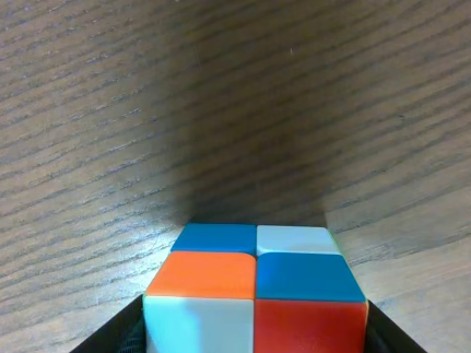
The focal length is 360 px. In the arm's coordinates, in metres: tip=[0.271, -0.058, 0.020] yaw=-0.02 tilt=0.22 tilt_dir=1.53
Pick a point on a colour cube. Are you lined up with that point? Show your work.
Colour cube: pixel (257, 302)
Spot straight below the gripper: (251, 325)
Offset right in the image ≈ 0.002 m
Offset up in the image ≈ 0.017 m
Image right, in the arm's axes = (cos(yaw), sin(yaw)) = (cos(-0.02), sin(-0.02)) = (1.000, -0.020)
Image up, in the arm's axes = (-sin(yaw), cos(yaw)) = (0.020, 1.000)
Move = offset right * image right + offset up * image up = 0.002 * (1.000, -0.020) + 0.017 * (0.020, 1.000) = (0.002, 0.017) m
Target = tip + move = (0.271, -0.058) + (0.002, 0.017) = (0.273, -0.041) m
Distance to move = sqrt(0.002^2 + 0.017^2) = 0.017 m
Lined up (within 0.02 m)? 0.017 < 0.02, so yes
